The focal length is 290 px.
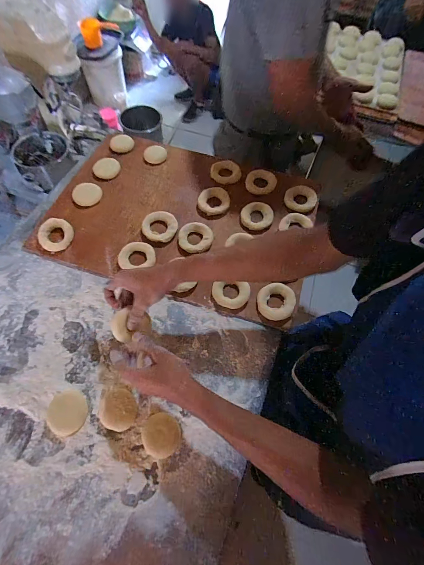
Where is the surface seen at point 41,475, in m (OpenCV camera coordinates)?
(-0.274, 0.309, 0.468)

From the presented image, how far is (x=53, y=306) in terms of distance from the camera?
0.602 m

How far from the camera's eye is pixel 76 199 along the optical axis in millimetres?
714

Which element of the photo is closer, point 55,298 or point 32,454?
point 32,454

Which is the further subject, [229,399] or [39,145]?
[39,145]

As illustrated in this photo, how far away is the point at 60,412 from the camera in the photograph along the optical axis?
499mm

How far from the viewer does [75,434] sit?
1.613 feet

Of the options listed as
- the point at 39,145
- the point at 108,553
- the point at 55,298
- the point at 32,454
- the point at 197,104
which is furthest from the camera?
the point at 197,104

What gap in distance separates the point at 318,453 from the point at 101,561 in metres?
0.355

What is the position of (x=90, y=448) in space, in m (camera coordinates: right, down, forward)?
(-0.203, 0.277, 0.486)

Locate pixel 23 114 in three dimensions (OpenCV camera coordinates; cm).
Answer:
(-93.8, -83.8, 145.6)

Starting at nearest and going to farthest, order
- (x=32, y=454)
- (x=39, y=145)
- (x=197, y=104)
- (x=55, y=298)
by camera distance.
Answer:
(x=32, y=454), (x=55, y=298), (x=39, y=145), (x=197, y=104)

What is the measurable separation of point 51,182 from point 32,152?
0.270 m

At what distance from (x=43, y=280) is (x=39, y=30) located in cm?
183.4

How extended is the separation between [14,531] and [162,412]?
0.263m

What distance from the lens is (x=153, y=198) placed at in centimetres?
76.5

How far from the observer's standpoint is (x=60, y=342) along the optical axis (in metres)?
0.566

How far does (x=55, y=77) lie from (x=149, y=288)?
198.1cm

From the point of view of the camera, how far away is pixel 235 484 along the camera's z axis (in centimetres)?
47.3

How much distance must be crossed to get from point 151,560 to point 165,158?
83.1 centimetres

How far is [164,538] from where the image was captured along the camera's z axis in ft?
1.443

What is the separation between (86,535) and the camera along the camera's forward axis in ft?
1.442

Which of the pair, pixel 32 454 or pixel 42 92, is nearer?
pixel 32 454
